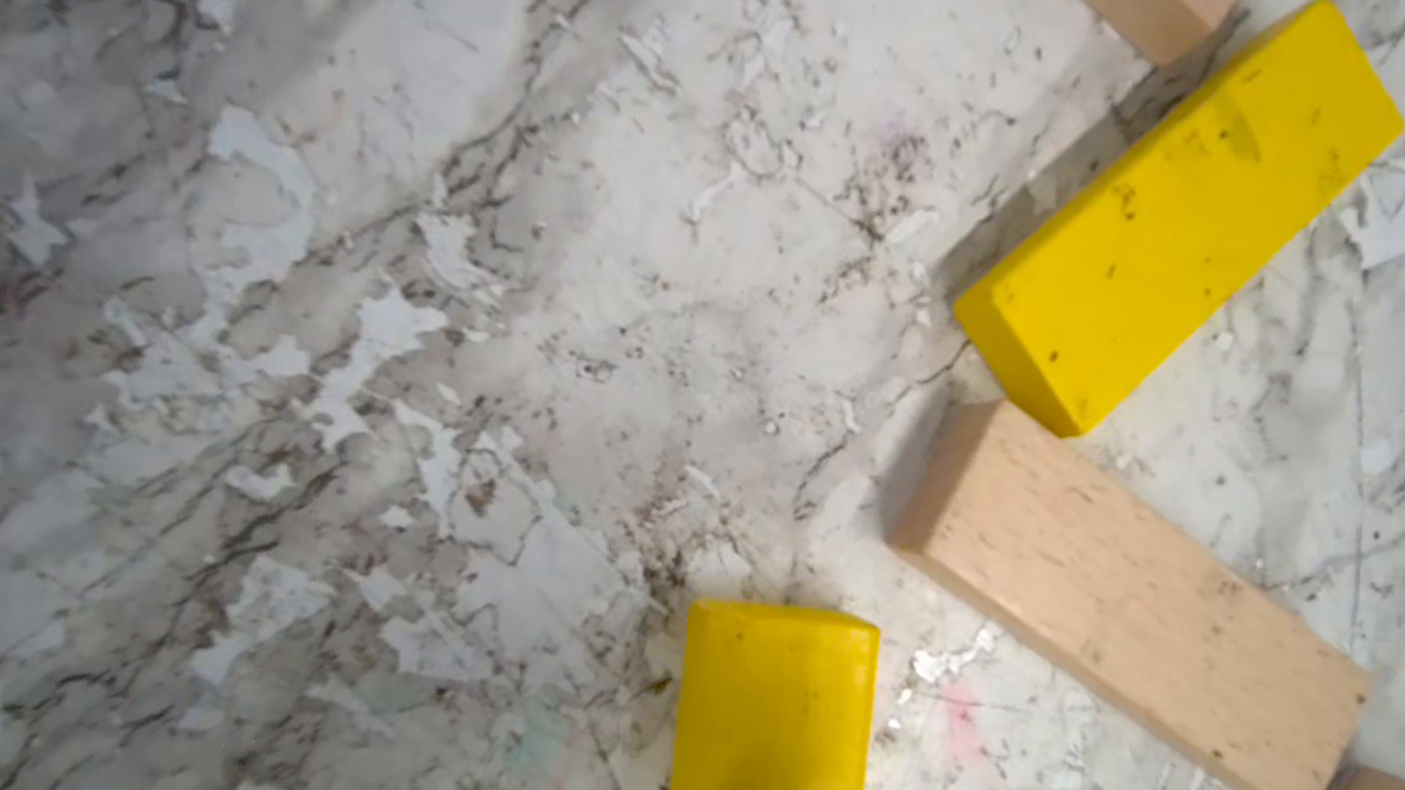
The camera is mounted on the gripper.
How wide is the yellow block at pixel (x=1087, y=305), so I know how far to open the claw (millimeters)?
I'd put it at 31 mm.
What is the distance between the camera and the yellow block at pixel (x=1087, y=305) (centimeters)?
It's about 13.8 cm away.
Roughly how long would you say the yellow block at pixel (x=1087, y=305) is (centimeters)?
Best guess, 9.1 cm.
